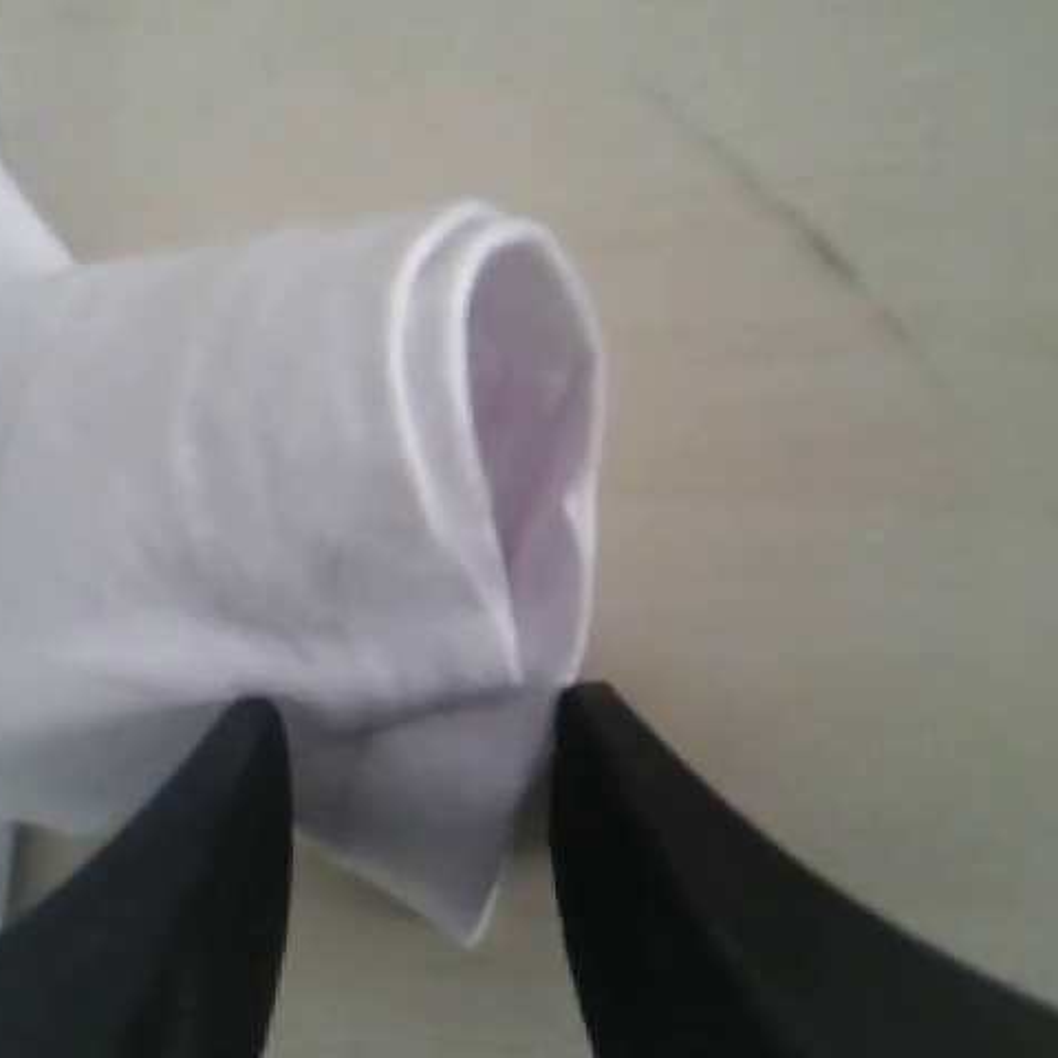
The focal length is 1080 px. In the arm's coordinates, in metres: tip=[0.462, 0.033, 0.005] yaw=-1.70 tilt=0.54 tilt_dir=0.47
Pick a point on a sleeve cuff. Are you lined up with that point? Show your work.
Sleeve cuff: pixel (470, 552)
Spot straight below the gripper: (436, 782)
Gap right in the picture ≈ 0.008 m
Gap up in the picture ≈ 0.025 m
Picture right, in the arm's axes = (cos(yaw), sin(yaw)) = (cos(-1.70), sin(-1.70)) = (-0.129, -0.992)
Picture up, in the arm's axes = (-sin(yaw), cos(yaw)) = (0.992, -0.129)
Move = gap right × picture right + gap up × picture up = 0.008 × (-0.129, -0.992) + 0.025 × (0.992, -0.129) = (0.024, -0.011) m
Target = tip + move = (0.462, 0.033) + (0.024, -0.011) = (0.486, 0.022) m
Length of the move = √(0.024² + (-0.011)²) = 0.026 m
Lined up (within 0.02 m)? 0.026 ≥ 0.02, so no
